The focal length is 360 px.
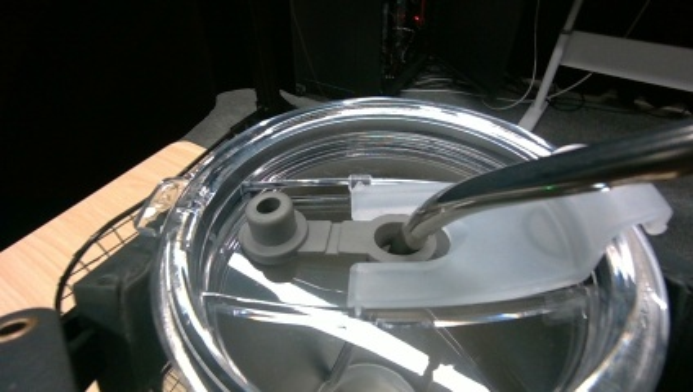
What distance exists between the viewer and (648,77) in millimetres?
1426

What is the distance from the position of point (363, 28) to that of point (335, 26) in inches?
4.63

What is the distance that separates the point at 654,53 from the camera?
1.377m

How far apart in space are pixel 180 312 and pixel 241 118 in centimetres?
164.5

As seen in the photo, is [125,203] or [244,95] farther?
[244,95]

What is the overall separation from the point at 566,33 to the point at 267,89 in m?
1.271

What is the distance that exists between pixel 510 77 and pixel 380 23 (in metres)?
0.784

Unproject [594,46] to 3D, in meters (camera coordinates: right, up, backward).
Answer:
(1.025, 0.616, -1.455)

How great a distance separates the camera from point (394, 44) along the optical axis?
173.3 centimetres

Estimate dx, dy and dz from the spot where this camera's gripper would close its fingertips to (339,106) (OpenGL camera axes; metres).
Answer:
(-0.011, 0.035, -0.004)

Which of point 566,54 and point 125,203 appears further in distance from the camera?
point 566,54

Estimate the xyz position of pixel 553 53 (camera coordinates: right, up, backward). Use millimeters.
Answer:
(890, 612, -1513)

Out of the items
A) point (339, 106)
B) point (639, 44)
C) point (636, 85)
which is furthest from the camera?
point (636, 85)

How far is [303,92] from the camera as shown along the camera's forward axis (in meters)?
1.737

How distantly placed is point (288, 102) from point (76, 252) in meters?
1.388

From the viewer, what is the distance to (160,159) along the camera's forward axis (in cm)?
54.1

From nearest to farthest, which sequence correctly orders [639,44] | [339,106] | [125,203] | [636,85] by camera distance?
[339,106] < [125,203] < [639,44] < [636,85]

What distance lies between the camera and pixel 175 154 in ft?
1.799

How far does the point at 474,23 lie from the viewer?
159.5 centimetres

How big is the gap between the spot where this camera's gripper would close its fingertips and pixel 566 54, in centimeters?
179.6

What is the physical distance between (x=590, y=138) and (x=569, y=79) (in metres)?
0.343

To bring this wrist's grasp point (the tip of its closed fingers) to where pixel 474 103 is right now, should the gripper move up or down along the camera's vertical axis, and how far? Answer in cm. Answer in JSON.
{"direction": "up", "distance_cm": 46.7}

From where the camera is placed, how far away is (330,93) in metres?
1.720

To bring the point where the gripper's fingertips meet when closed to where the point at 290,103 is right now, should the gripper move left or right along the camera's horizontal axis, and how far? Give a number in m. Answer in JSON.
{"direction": "left", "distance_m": 0.275}

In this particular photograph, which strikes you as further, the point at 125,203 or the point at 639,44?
the point at 639,44

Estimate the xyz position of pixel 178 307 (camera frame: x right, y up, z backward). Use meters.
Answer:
(-0.031, -0.021, -0.066)

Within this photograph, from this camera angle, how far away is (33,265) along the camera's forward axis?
0.409m
